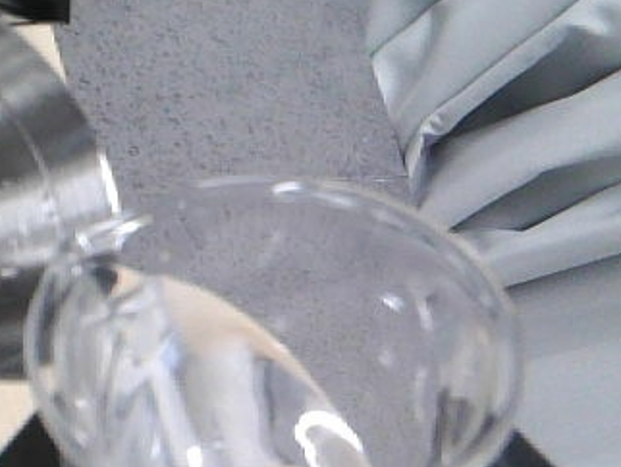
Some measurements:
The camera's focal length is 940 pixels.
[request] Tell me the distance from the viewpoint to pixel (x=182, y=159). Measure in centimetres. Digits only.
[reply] 40.1
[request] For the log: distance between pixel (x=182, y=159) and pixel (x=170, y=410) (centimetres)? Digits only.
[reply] 28.3
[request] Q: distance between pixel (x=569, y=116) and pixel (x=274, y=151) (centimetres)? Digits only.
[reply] 18.3
